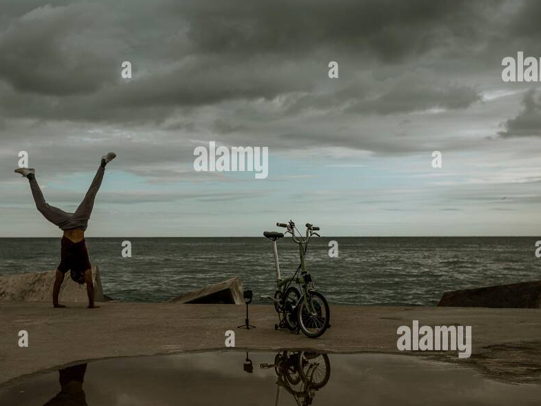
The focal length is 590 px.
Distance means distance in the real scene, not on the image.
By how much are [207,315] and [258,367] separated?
4114 millimetres

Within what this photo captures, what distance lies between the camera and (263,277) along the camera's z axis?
138 feet

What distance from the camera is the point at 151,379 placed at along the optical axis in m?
5.77

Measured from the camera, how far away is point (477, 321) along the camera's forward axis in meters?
9.70

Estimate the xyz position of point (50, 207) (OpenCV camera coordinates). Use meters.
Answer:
(-4.44, 0.10, 11.62)

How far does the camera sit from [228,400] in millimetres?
5062

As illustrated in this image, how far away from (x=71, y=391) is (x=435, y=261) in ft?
224

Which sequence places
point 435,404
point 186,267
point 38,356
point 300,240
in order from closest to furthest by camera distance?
point 435,404 < point 38,356 < point 300,240 < point 186,267

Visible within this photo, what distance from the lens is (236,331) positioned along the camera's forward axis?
8.78 m

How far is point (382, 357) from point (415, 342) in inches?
43.6

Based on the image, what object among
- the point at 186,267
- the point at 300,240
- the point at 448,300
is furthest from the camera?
the point at 186,267

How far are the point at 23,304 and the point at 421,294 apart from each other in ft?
85.2

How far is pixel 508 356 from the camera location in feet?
23.2

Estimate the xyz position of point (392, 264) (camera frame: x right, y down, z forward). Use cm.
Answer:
(1258, 637, 6235)

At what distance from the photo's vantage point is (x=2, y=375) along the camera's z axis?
5.89m

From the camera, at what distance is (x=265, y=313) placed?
10.9 metres

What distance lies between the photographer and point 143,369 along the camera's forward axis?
618 centimetres

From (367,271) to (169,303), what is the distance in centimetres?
4006

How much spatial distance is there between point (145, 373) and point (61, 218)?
6.33 m

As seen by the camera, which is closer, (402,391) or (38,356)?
(402,391)

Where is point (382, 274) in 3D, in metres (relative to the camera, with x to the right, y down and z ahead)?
(8.88, 5.71, 47.77)

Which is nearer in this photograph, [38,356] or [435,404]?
[435,404]

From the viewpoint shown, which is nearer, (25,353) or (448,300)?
(25,353)
